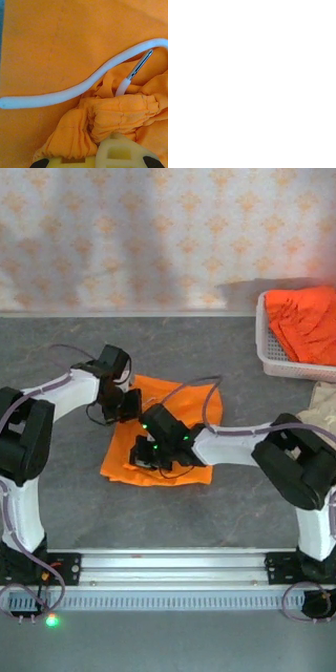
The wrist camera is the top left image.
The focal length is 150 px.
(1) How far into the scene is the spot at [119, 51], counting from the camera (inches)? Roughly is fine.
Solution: about 4 in
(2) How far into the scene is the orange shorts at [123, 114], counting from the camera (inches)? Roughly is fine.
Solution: about 3 in
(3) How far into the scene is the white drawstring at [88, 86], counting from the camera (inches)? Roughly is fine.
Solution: about 4 in
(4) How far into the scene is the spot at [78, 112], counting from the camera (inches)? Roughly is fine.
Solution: about 3 in
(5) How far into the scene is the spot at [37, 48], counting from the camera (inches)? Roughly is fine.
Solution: about 3 in
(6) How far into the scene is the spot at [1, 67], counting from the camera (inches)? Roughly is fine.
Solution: about 3 in
